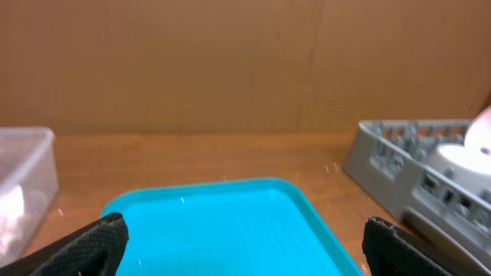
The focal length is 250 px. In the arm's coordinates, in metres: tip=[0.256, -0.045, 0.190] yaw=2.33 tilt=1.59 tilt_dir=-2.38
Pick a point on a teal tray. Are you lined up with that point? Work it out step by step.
Teal tray: at (242, 227)
Spot straight below the gripper: below the image
Gap right in the image ≈ 0.017 m
Gap up in the image ≈ 0.198 m
Image right, in the arm's axes = (cos(yaw), sin(yaw)) = (cos(2.33), sin(2.33)) = (-0.688, 0.725)
Image up, in the arm's axes = (-sin(yaw), cos(yaw)) = (-0.725, -0.688)
Move = gap right × image right + gap up × image up = 0.017 × (-0.688, 0.725) + 0.198 × (-0.725, -0.688) = (-0.155, -0.124) m
Goal = tip + move = (0.256, -0.045) + (-0.155, -0.124) = (0.101, -0.169) m
Distance to move = √((-0.155)² + (-0.124)²) = 0.198 m
Lined up (within 0.02 m)? 0.198 ≥ 0.02, so no
